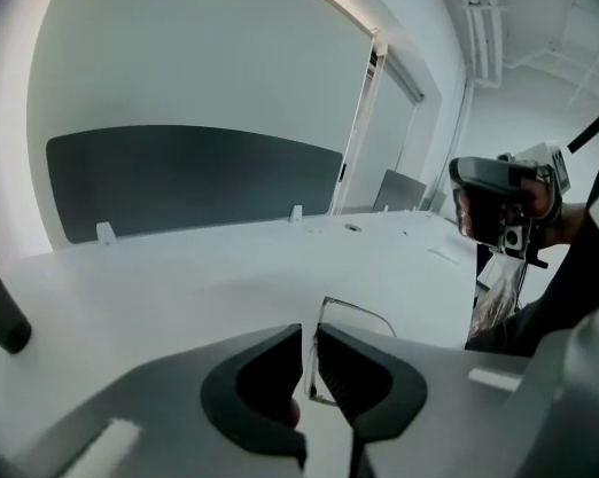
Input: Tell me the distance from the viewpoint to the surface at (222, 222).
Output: about 47.0 centimetres
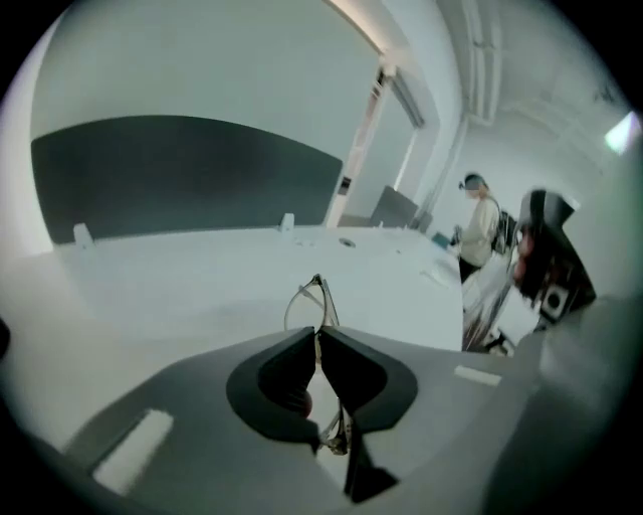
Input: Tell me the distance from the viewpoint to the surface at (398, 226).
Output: about 113.0 centimetres
